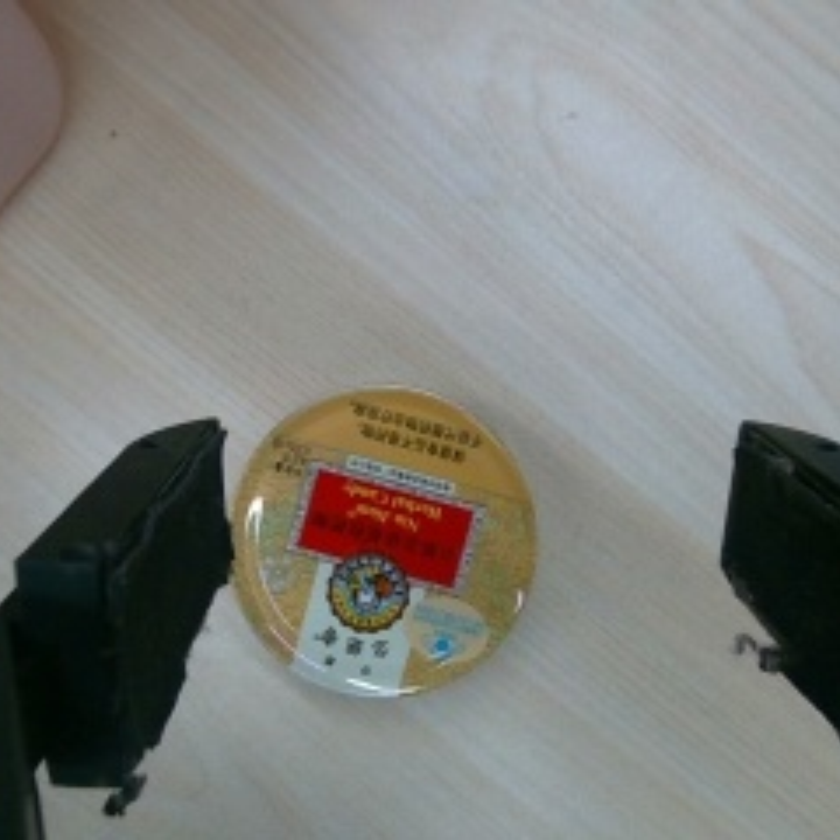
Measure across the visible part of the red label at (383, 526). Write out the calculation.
Real size ≈ 3.5 cm
Edges: (310, 506), (465, 549)
Size in pixels = √((465 − 310)² + (549 − 506)²) = 161 px
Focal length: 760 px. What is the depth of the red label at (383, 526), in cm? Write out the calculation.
Distance = focal length × real size / size in pixels = 760 × 3.5 / 161 = 16.5 cm
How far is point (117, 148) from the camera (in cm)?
19.0
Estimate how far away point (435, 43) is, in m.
0.195
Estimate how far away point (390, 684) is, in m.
0.166
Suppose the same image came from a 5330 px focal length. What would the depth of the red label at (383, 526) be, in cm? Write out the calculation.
Distance = focal length × real size / size in pixels = 5330 × 3.5 / 161 = 115.9 cm
